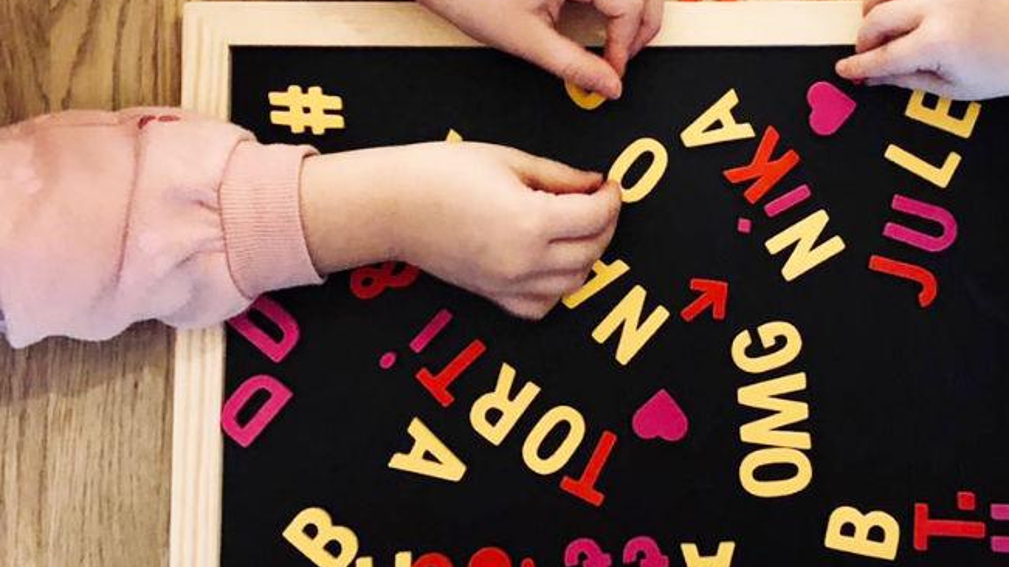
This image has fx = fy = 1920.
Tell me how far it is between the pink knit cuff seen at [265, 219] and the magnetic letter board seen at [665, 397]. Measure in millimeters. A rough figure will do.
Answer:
197 mm.
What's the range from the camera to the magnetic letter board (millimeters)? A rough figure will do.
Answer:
877 mm.
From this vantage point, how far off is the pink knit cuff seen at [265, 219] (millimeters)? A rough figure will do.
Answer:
852 mm.
